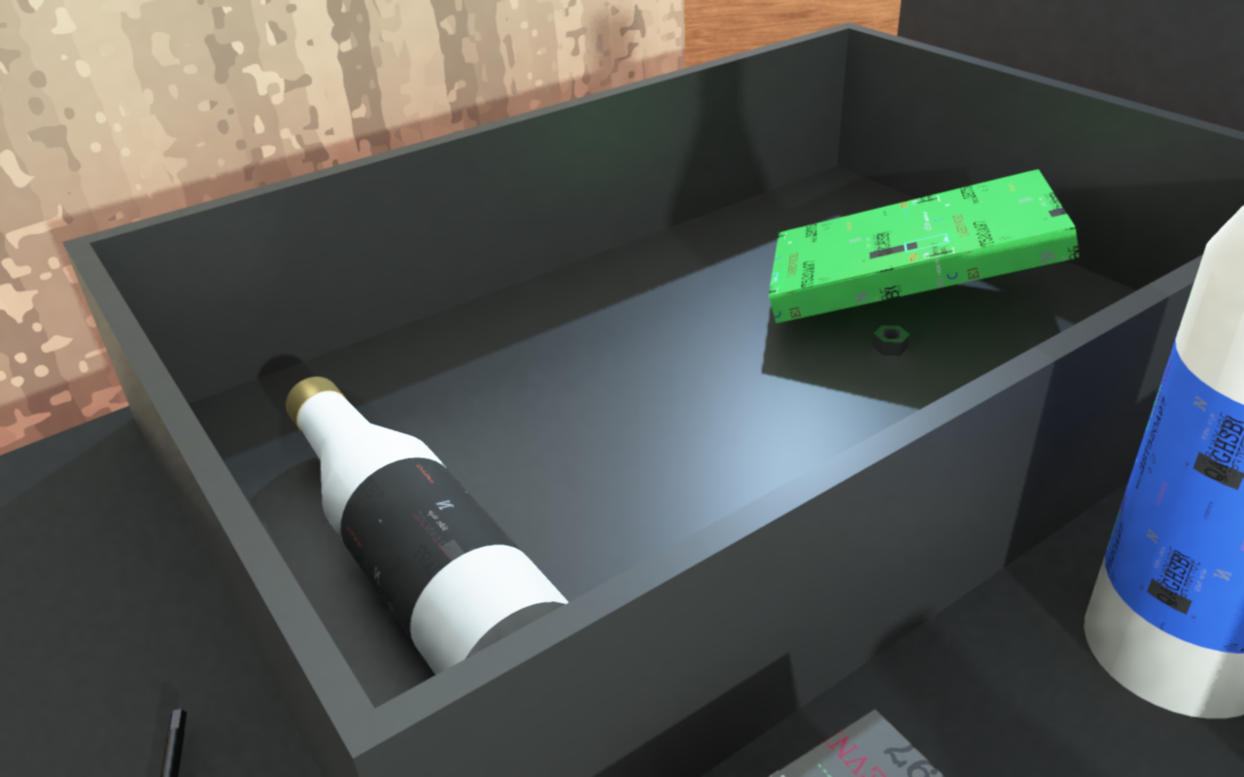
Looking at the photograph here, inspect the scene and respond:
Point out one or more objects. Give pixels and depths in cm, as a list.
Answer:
- nut (890,340): 62.4 cm
- book (920,246): 62.0 cm

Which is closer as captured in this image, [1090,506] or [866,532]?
[866,532]

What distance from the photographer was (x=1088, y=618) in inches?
17.53

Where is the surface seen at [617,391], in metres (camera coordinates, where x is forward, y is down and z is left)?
(0.609, 0.002, 0.003)

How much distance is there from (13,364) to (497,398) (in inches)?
15.91

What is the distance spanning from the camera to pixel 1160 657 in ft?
1.32

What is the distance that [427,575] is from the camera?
0.41 m

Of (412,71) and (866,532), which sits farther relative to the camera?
(412,71)

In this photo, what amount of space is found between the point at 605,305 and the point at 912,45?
31.5cm

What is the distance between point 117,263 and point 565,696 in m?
0.39

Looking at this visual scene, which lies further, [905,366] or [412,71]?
[412,71]

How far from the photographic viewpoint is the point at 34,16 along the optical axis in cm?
66.1

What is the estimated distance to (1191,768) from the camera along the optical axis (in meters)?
0.39

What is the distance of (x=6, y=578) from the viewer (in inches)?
19.90

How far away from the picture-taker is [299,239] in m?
0.61

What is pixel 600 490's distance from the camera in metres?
0.54

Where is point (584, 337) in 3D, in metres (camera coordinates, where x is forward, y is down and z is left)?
(0.661, -0.034, 0.025)

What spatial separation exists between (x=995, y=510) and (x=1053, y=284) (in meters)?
0.30
